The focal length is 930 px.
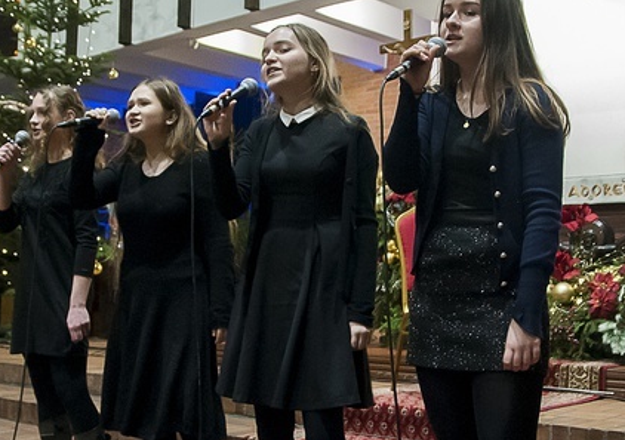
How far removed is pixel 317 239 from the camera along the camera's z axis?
2.33 metres

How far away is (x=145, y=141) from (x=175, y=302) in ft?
1.66

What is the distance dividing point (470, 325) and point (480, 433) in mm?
225

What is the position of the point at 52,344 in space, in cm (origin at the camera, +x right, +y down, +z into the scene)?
(-86, 41, 309)

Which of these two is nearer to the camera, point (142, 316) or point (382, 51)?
point (142, 316)

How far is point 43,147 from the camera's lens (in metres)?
3.23

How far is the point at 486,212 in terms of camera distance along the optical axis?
198cm

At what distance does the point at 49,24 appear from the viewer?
24.5 ft

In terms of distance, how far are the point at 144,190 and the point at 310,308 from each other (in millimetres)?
772

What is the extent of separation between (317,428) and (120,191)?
3.40 ft

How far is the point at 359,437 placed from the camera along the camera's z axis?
373 centimetres

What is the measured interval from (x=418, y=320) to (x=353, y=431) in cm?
192

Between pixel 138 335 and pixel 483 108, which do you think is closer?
pixel 483 108

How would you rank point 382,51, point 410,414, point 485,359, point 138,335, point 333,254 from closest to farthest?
1. point 485,359
2. point 333,254
3. point 138,335
4. point 410,414
5. point 382,51

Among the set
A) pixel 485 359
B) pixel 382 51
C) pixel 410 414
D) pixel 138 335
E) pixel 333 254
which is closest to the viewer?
pixel 485 359

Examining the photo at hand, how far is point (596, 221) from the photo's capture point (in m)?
5.21

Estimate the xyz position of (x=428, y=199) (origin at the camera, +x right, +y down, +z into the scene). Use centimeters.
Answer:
(26, -5, 205)

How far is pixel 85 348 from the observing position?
3154mm

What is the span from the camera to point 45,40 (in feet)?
26.6

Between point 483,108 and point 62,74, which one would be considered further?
point 62,74

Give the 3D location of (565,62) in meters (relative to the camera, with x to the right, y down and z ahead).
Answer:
(1.99, -1.24, 7.35)

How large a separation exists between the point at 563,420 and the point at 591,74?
172 inches

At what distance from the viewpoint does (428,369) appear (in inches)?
79.7
